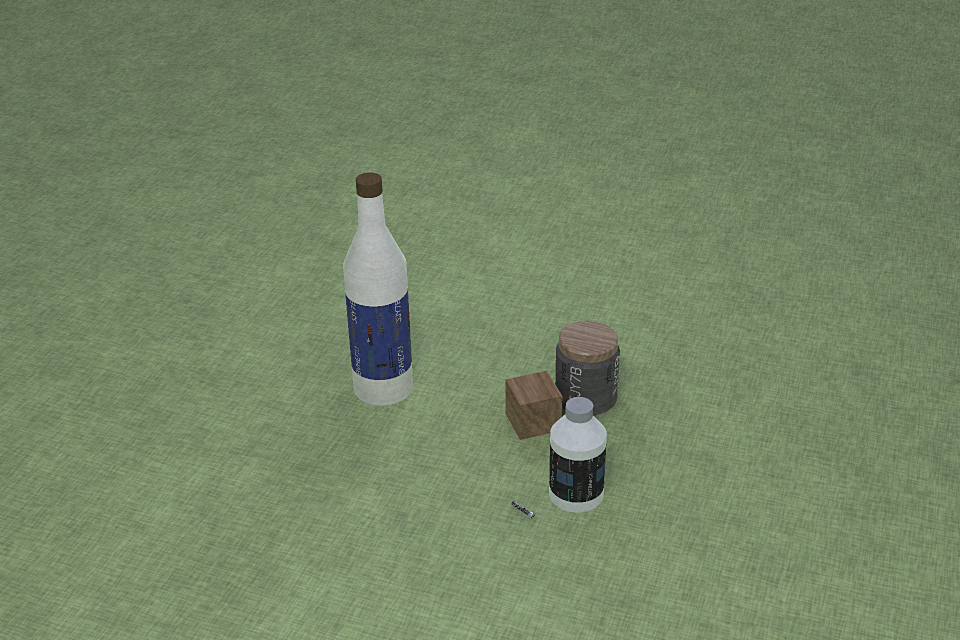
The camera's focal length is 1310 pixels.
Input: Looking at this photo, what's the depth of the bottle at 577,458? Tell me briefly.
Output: The range from the camera to the bottle at 577,458 is 1.44 m.
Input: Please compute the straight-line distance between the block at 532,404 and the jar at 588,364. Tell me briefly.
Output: From the block at 532,404 to the jar at 588,364 it is 0.08 m.
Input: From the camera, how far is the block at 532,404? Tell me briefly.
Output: Measured from the camera, the block at 532,404 is 1.56 m away.
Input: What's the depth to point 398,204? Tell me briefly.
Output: Relative to the camera, point 398,204 sits at a depth of 2.06 m.
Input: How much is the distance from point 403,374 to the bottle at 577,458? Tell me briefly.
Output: The segment joining point 403,374 and the bottle at 577,458 has a length of 0.30 m.
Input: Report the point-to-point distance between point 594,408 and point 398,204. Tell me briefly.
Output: distance from point 594,408 to point 398,204 is roughly 0.60 m
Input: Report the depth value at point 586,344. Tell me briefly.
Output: Seen from the camera, point 586,344 lies at a depth of 1.58 m.
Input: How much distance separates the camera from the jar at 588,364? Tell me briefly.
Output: In camera coordinates, the jar at 588,364 has a depth of 1.58 m.
